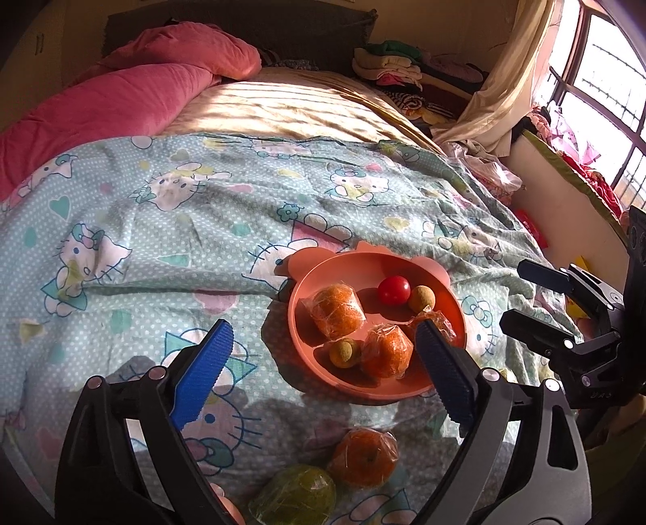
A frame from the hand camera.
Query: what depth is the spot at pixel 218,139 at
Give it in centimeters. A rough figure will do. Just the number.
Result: 35
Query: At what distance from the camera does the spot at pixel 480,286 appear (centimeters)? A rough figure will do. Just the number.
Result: 24
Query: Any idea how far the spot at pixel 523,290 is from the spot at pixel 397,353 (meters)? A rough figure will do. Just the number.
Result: 0.25
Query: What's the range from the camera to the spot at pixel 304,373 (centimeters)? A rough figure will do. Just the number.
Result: 16
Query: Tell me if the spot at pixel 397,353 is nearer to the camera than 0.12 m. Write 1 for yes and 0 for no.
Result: 0
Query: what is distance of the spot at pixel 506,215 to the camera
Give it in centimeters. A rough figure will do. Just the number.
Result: 38
